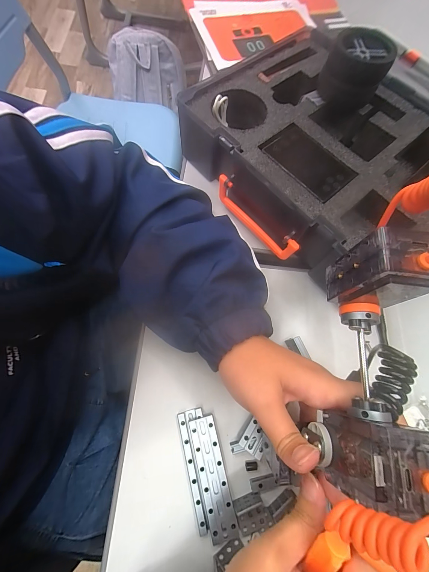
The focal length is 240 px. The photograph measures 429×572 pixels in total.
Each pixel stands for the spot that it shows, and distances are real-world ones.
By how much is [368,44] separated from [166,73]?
826 mm

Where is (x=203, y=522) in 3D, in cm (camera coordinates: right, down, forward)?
(-0.9, 20.3, 20.8)

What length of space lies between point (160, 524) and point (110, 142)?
1.119ft

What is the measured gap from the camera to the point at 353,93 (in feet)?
0.882

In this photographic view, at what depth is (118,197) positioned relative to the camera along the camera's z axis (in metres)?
0.221

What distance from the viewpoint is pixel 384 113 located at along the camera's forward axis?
28.4 cm

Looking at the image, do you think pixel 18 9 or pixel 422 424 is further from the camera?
pixel 18 9

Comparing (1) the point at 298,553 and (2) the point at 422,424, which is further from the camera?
(2) the point at 422,424

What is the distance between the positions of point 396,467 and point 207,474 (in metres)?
0.164

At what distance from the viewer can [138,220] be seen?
229mm

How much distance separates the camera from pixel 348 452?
131 mm

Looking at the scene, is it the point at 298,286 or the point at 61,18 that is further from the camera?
the point at 61,18

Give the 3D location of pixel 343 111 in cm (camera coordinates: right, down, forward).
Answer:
(15.1, -20.3, 28.3)

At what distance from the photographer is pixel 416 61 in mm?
440

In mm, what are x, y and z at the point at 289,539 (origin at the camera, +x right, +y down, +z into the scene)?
(45, 151, 145)

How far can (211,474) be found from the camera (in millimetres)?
217

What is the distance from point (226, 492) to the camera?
0.702ft

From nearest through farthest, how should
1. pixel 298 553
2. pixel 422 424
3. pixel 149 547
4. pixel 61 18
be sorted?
pixel 298 553 → pixel 149 547 → pixel 422 424 → pixel 61 18

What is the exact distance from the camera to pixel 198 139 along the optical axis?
0.926ft

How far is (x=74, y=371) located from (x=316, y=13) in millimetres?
743

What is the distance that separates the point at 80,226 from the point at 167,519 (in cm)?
27.0

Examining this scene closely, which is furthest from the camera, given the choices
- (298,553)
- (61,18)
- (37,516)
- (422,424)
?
(61,18)
